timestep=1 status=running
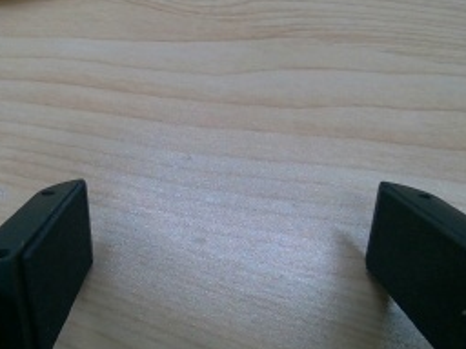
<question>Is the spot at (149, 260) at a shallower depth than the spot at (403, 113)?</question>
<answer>yes</answer>
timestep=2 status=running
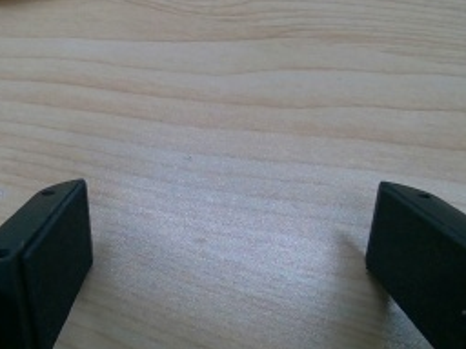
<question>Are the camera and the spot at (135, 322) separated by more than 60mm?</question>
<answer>yes</answer>
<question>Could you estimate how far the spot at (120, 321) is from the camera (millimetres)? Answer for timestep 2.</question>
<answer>91mm</answer>
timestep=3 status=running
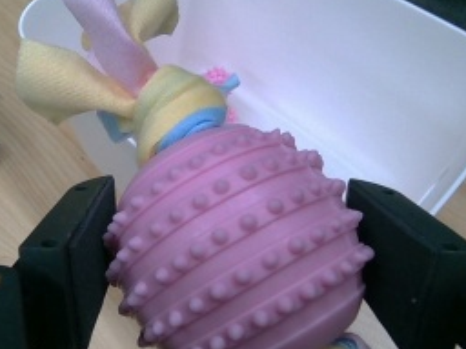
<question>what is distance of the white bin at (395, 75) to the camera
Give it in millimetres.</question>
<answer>285mm</answer>
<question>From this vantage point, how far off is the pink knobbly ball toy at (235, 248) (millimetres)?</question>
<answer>71mm</answer>
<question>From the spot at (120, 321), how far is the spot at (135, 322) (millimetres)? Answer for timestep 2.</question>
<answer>4mm</answer>
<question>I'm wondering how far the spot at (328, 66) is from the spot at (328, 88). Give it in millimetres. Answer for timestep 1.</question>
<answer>10mm</answer>
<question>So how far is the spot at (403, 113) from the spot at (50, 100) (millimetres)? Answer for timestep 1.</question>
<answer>112mm</answer>
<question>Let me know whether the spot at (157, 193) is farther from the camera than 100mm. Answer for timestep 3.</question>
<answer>no</answer>
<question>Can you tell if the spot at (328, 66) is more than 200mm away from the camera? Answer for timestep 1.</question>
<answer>no</answer>
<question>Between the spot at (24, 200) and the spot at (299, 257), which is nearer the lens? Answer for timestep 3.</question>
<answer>the spot at (299, 257)</answer>
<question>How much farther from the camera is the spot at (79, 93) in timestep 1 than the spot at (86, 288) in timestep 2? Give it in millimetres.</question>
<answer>31mm</answer>
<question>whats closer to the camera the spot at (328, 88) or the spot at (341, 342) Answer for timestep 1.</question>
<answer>the spot at (341, 342)</answer>
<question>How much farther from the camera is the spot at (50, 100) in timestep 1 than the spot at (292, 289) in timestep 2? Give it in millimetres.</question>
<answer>24mm</answer>
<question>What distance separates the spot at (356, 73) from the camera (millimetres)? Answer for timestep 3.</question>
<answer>306mm</answer>
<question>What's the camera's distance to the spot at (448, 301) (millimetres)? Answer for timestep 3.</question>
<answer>74mm</answer>
